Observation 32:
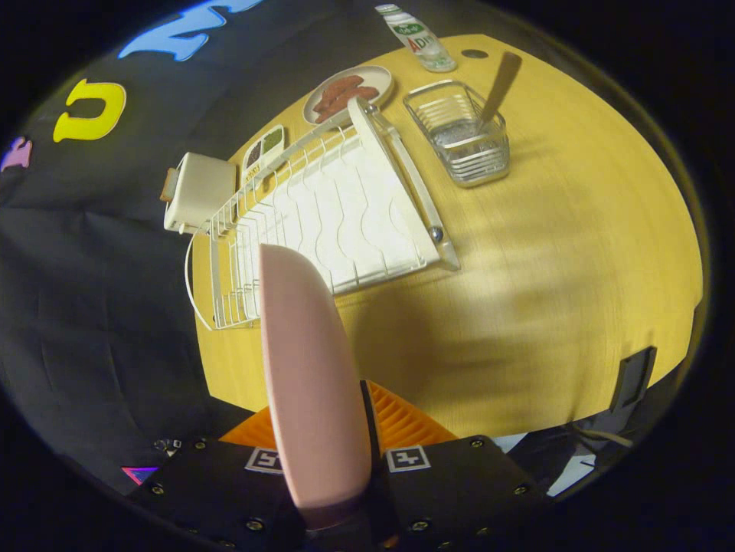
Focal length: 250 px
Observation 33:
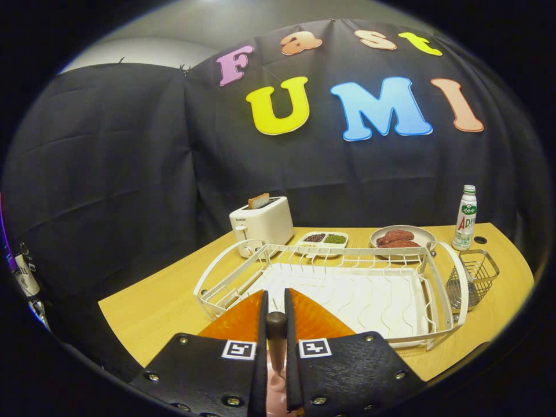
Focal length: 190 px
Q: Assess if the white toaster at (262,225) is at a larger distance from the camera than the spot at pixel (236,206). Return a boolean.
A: false
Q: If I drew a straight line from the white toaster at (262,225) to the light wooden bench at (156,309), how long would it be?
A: about 38.4 centimetres
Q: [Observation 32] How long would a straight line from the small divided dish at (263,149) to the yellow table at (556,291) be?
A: about 63.2 centimetres
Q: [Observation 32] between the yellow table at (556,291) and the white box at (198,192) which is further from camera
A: the white box
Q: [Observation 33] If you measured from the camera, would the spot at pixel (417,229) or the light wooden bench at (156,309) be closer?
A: the light wooden bench at (156,309)
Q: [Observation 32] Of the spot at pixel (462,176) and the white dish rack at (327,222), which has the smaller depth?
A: the spot at pixel (462,176)
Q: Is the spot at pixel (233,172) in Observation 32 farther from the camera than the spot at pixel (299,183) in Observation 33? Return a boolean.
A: false
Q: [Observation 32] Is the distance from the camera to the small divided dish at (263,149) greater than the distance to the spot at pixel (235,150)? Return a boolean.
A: false
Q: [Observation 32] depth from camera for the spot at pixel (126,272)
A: about 64.1 centimetres
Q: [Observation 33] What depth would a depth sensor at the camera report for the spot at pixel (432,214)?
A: about 53.7 centimetres
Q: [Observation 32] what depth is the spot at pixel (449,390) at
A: about 23.3 centimetres
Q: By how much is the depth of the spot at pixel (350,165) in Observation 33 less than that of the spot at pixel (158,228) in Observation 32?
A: 12.9 centimetres
